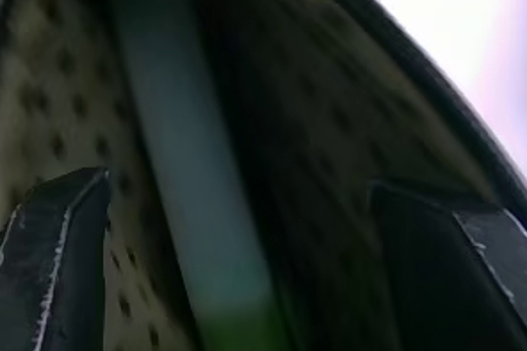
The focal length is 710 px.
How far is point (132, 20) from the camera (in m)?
0.133
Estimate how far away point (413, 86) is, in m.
0.091
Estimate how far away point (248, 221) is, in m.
0.137
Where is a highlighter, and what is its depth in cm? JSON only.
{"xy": [214, 278], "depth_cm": 13.3}
